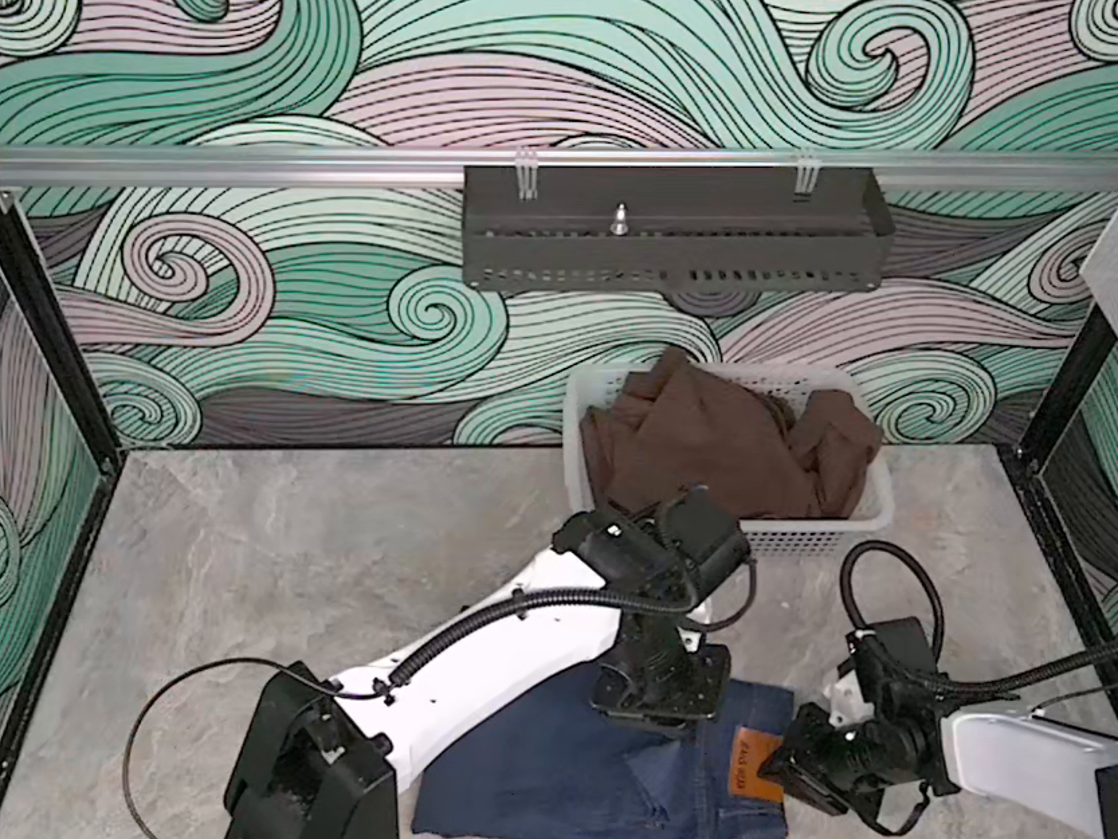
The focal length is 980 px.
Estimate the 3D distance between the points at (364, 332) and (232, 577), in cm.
32.9
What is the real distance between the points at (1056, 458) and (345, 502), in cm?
92.0
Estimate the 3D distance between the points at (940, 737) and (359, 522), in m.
0.713
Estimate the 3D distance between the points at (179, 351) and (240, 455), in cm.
15.2
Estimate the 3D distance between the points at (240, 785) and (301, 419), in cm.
76.5
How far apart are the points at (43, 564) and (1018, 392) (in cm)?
121.5
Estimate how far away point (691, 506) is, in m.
0.705
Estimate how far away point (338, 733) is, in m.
0.549
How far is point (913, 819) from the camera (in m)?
0.759
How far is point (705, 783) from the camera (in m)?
0.930
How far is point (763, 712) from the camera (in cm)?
98.0
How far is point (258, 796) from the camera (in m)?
0.547
